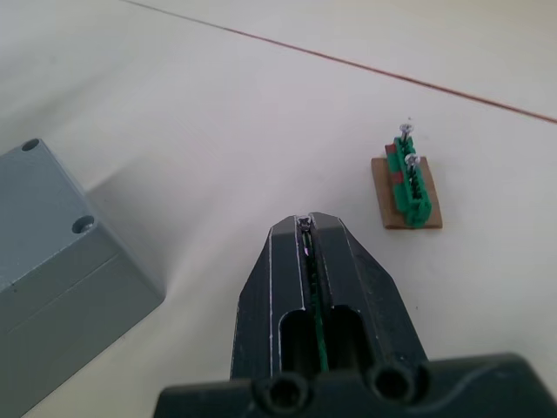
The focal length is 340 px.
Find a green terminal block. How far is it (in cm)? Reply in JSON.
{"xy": [412, 200], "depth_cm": 14.0}
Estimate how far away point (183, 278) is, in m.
0.151
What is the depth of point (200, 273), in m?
0.152
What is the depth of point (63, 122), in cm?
23.7
